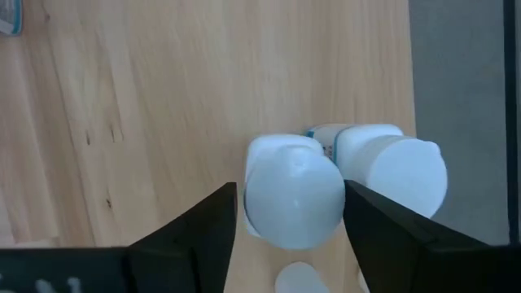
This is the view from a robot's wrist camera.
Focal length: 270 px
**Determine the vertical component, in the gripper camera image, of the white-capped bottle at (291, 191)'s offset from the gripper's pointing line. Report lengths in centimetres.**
up 0.7

